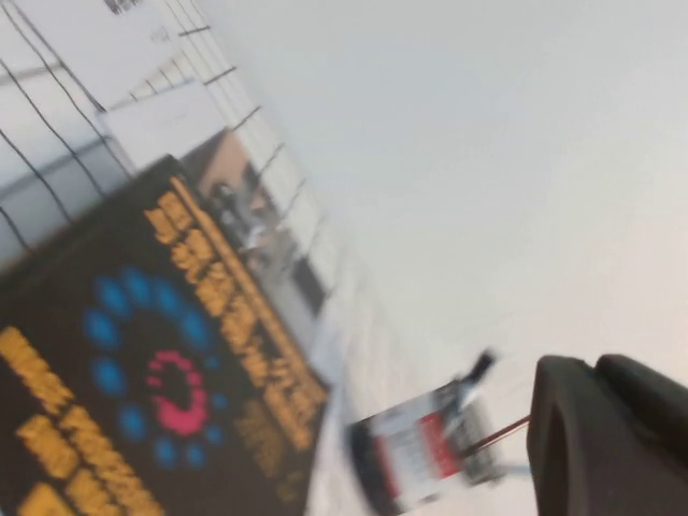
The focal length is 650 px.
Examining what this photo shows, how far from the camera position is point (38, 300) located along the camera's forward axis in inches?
8.58

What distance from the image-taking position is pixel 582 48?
635 millimetres

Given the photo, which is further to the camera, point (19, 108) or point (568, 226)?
point (568, 226)

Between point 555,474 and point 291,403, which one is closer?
point 555,474

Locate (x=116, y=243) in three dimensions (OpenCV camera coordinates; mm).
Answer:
(-92, -9, 274)

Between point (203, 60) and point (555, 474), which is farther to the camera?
point (203, 60)

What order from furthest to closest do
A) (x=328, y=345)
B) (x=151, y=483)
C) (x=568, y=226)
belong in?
(x=568, y=226), (x=328, y=345), (x=151, y=483)

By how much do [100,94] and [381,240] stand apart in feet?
1.309

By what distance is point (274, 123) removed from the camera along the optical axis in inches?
27.00

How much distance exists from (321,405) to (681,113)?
493 millimetres

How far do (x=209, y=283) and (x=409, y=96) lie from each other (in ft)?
1.327

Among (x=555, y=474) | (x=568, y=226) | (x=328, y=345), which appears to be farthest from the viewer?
(x=568, y=226)

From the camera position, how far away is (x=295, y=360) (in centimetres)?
39.3

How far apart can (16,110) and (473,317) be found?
564 mm

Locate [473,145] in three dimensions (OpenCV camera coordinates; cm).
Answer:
(14.2, -12.5, 68.0)

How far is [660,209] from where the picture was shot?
27.32 inches

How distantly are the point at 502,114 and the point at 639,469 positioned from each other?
2.084 ft

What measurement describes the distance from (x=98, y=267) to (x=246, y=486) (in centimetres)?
11.4

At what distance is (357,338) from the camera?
64.7cm

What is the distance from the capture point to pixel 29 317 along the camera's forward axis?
21.0 centimetres

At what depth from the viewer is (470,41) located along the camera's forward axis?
25.18 inches

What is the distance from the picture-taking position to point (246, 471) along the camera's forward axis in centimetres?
29.0

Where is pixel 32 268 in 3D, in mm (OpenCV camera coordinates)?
(-104, 1, 224)
